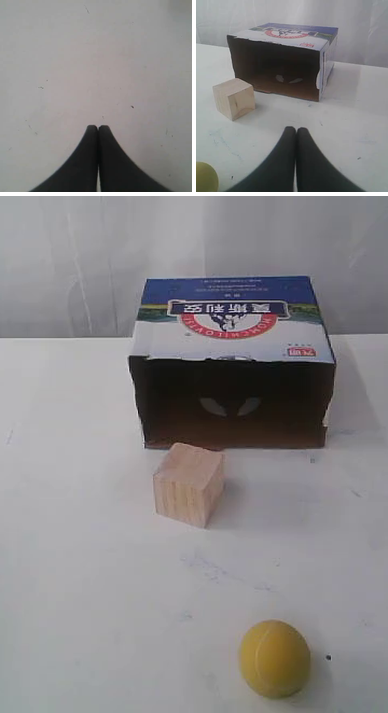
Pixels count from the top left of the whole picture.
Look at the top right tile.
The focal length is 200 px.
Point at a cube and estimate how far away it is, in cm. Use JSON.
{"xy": [234, 98], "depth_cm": 40.7}
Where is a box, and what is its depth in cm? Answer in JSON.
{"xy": [285, 61], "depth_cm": 69.4}
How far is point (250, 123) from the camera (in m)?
0.418
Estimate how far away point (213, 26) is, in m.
0.926
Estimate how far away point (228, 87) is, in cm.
42.6
